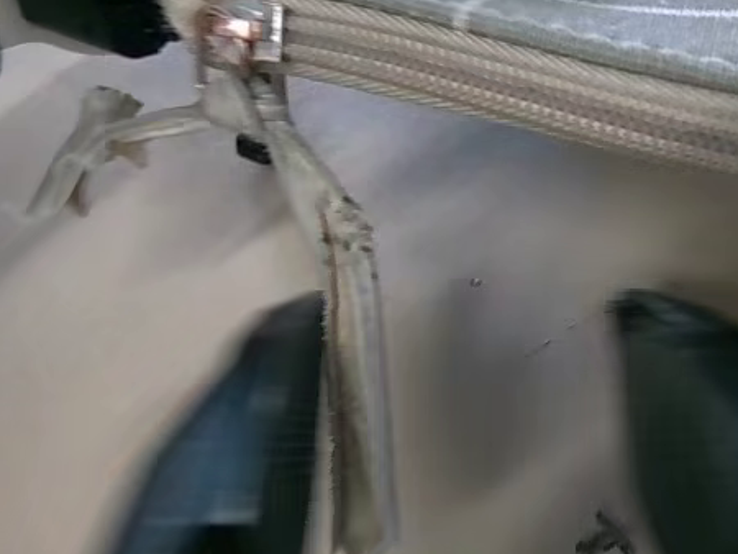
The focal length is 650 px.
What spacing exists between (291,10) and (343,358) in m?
0.052

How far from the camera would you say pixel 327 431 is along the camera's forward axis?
0.087 metres

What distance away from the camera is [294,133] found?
113mm

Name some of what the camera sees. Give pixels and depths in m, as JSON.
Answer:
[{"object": "copper-coloured slider", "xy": [238, 31], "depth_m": 0.100}]

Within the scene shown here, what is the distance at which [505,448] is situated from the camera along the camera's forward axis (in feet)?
0.311

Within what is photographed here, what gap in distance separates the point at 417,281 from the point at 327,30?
4.5 centimetres

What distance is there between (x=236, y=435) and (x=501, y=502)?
0.041 m

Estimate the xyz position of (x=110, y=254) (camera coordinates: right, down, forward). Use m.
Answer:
(-0.061, -0.005, 0.158)

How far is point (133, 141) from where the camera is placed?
173mm

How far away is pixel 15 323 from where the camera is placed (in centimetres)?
15.7

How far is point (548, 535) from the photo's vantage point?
0.086 metres

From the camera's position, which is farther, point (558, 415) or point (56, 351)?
point (56, 351)

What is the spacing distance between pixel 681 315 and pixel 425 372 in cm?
4.1

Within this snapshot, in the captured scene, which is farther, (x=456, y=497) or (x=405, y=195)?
(x=405, y=195)

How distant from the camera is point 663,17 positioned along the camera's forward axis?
0.084 metres

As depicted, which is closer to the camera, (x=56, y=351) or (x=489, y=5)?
(x=489, y=5)

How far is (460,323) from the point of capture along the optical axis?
10.8 centimetres

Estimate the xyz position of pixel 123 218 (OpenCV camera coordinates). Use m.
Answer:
(-0.060, -0.014, 0.163)
